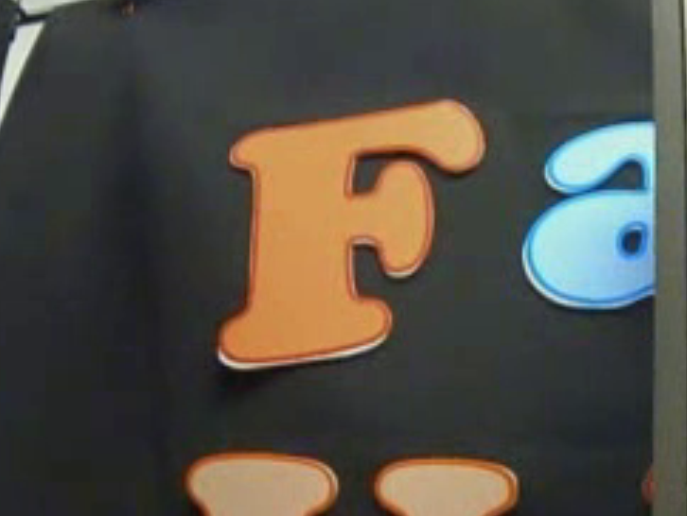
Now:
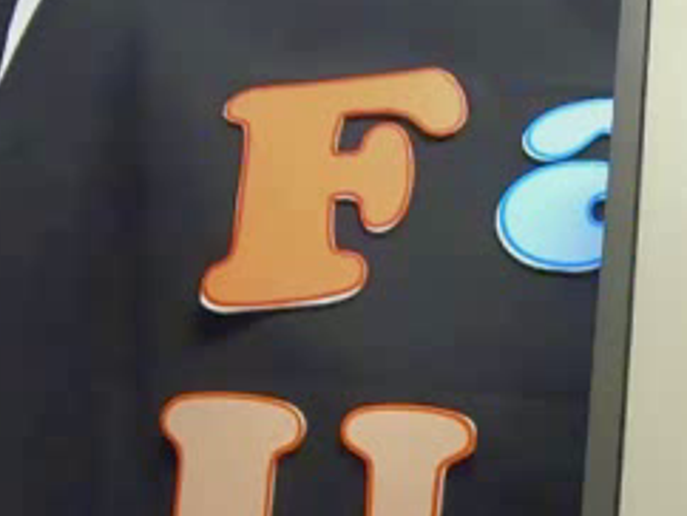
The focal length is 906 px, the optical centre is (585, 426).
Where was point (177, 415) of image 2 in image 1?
[202, 477]
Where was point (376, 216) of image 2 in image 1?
[396, 261]
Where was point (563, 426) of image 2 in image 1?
[616, 475]
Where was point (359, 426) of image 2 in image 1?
[393, 482]
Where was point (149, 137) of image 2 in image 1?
[153, 186]
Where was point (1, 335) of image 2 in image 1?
[15, 399]
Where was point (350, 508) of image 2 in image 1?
out of view
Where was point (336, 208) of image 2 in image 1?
[354, 253]
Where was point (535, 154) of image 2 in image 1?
[559, 187]
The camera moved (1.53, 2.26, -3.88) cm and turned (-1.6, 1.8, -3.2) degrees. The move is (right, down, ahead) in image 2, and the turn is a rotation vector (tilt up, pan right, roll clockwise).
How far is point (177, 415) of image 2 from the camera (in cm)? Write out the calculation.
Match in image 1: (202, 477)
Lens distortion: too large to triangulate
Estimated depth ≈ 88.4 cm
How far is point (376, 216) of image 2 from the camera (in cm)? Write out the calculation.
Match in image 1: (396, 261)
Lens distortion: too large to triangulate
Estimated depth ≈ 92.2 cm
